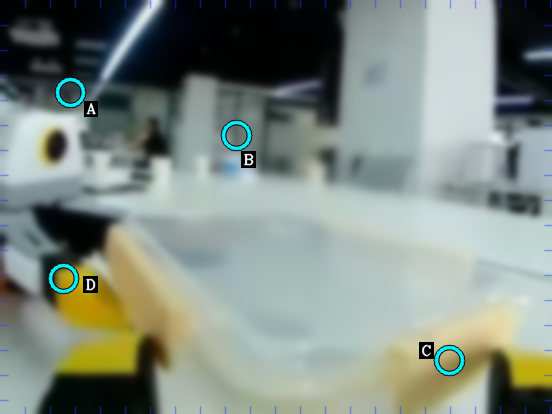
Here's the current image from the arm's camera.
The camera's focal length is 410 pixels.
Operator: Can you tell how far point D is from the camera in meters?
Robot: 0.20 m.
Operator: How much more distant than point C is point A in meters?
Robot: 5.73 m behind.
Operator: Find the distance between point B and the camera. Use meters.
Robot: Looks like 5.68 m.
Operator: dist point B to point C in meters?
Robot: About 5.71 m.
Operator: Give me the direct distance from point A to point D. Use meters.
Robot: 6.74 m or so.
